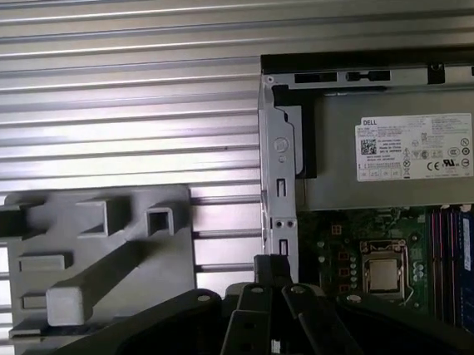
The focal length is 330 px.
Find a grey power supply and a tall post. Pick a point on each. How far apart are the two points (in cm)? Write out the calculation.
Grey power supply: at (394, 155), depth ≈ 21.8 cm
Tall post: at (86, 295), depth ≈ 24.6 cm
Offset in the image plane ≈ 24.3 cm
Depth offset = 24.6 − 21.8 = 2.8 cm
Distance = √(offset in the image plane² + depth offset²) = √(24.3² + 2.8²) = 24.5 cm
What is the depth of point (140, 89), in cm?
37.7
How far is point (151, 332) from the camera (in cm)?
8.8
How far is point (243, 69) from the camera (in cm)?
37.1
